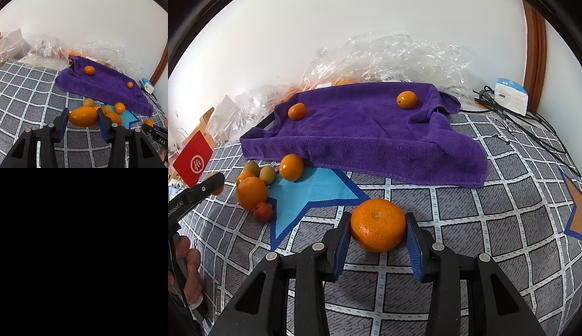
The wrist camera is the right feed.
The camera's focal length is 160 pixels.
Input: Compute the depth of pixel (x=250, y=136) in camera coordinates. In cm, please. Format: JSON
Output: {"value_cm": 22.1}
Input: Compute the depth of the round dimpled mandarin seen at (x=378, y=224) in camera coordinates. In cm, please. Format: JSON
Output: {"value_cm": 9.7}
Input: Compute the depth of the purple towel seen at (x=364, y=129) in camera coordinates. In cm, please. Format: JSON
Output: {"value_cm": 21.4}
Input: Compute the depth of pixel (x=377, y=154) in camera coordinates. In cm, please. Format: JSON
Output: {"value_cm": 14.8}
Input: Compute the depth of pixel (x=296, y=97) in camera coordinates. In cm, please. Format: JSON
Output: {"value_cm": 32.2}
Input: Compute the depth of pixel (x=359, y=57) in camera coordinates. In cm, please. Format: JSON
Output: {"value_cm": 33.1}
